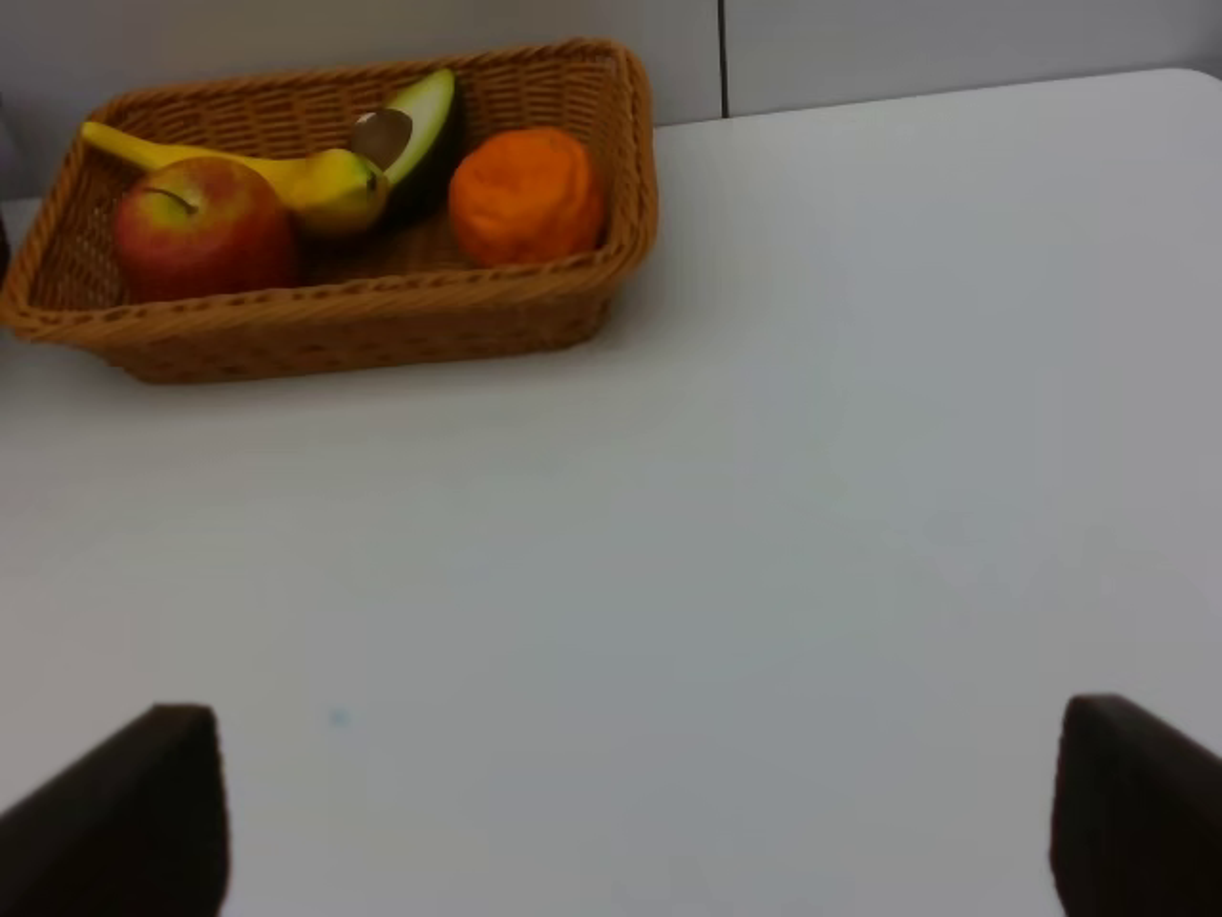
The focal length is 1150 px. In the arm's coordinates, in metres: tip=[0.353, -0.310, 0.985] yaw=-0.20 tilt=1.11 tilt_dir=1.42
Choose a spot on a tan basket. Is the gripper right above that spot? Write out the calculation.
Tan basket: at (346, 325)
Where the gripper would land: below the picture
Gap right in the picture: about -0.139 m
Gap up in the picture: about 0.322 m
Picture right, in the arm's axes = (cos(yaw), sin(yaw)) = (cos(-0.20), sin(-0.20)) = (0.980, -0.199)
Picture up, in the arm's axes = (-sin(yaw), cos(yaw)) = (0.199, 0.980)
Move = gap right * picture right + gap up * picture up = -0.139 * (0.980, -0.199) + 0.322 * (0.199, 0.980) = (-0.072, 0.343) m
Goal = tip + move = (0.353, -0.310) + (-0.072, 0.343) = (0.281, 0.033) m
Length of the move = sqrt((-0.072)^2 + 0.343^2) = 0.350 m
Lined up (within 0.02 m)? 0.350 >= 0.02, so no
